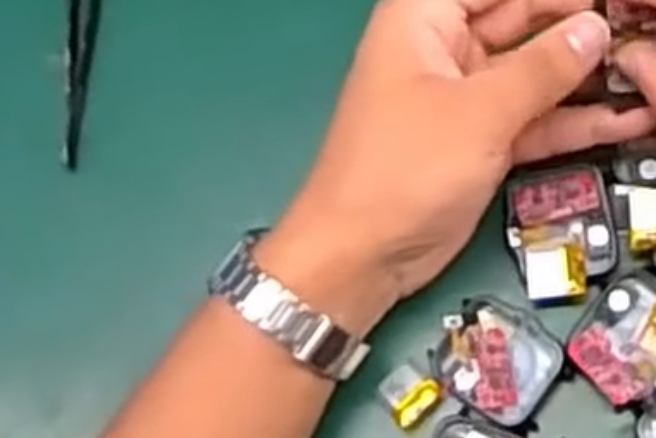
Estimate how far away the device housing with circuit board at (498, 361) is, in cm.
45.6
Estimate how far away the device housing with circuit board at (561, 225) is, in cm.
45.2
